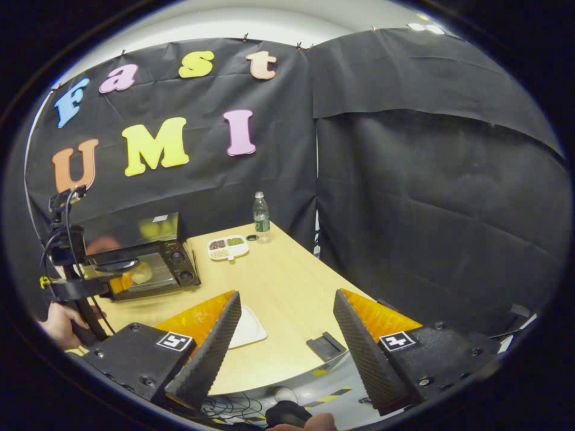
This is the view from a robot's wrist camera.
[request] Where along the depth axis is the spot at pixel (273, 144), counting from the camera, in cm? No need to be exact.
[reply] About 103 cm
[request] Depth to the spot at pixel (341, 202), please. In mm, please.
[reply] About 1039 mm
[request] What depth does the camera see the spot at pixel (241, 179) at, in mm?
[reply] About 1005 mm
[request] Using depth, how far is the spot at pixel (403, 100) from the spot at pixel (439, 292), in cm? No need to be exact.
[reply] About 91 cm
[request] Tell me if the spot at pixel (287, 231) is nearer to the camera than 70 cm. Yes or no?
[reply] No
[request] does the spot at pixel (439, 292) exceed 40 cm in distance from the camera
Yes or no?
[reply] Yes
